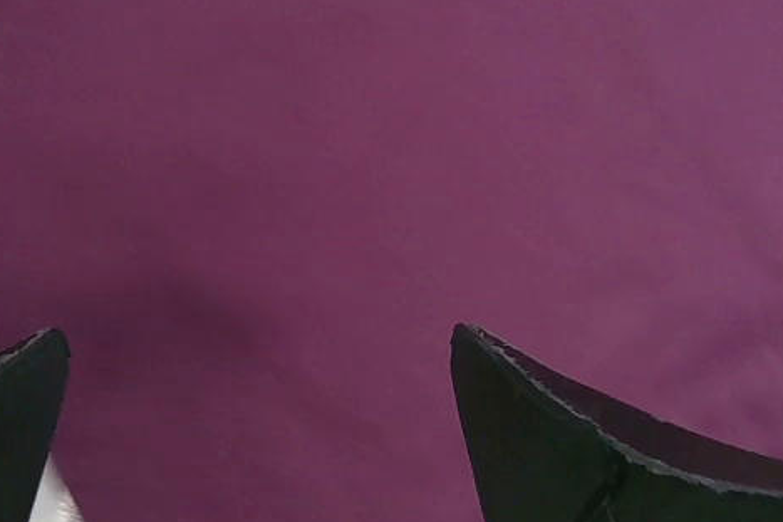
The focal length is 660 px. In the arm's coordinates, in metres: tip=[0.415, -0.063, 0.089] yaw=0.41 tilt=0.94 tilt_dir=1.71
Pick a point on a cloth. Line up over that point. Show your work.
Cloth: pixel (264, 101)
Spot straight below the gripper: (191, 313)
Gap right in the picture ~ 0.024 m
Gap up in the picture ~ 0.072 m
Picture right, in the arm's axes = (cos(yaw), sin(yaw)) = (cos(0.41), sin(0.41)) = (0.917, 0.399)
Picture up, in the arm's axes = (-sin(yaw), cos(yaw)) = (-0.399, 0.917)
Move = gap right * picture right + gap up * picture up = 0.024 * (0.917, 0.399) + 0.072 * (-0.399, 0.917) = (-0.007, 0.076) m
Goal = tip + move = (0.415, -0.063) + (-0.007, 0.076) = (0.408, 0.013) m
Distance to move = sqrt((-0.007)**2 + 0.076**2) = 0.076 m
Already lined up (within 0.02 m)? 0.076 >= 0.02, so no
